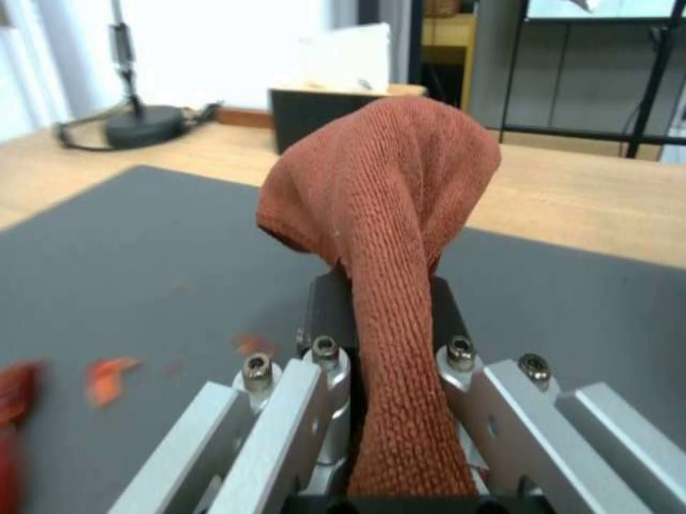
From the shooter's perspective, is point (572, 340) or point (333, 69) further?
point (333, 69)

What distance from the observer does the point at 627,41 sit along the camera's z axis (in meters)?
1.812

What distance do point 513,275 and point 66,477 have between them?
0.348 meters

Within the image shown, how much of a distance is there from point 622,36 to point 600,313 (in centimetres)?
218.6

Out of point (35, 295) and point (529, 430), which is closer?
point (529, 430)

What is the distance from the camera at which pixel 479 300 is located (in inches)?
11.73

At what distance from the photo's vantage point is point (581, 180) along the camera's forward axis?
46.8 centimetres

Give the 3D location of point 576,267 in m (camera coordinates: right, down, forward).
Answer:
(0.220, 0.003, 0.328)

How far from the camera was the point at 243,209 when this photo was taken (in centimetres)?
42.9

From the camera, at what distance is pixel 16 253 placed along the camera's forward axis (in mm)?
371

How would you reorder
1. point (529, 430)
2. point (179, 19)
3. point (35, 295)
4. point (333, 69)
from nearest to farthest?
point (529, 430) < point (35, 295) < point (333, 69) < point (179, 19)

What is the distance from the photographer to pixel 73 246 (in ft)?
1.239

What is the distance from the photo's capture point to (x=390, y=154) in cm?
11.5

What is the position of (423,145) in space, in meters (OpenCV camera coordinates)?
(0.029, -0.032, 0.127)

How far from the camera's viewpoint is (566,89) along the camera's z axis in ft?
6.621

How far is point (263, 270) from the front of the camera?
1.105ft

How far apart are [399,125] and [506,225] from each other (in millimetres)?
312

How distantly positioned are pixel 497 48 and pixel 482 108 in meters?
0.277

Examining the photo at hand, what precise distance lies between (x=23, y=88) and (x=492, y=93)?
7.452 feet

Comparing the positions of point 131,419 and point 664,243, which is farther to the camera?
point 664,243

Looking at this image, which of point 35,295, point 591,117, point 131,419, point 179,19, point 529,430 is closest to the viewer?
point 529,430

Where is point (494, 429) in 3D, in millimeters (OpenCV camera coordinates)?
(33, 28, 77)

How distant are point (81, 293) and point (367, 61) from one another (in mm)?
398
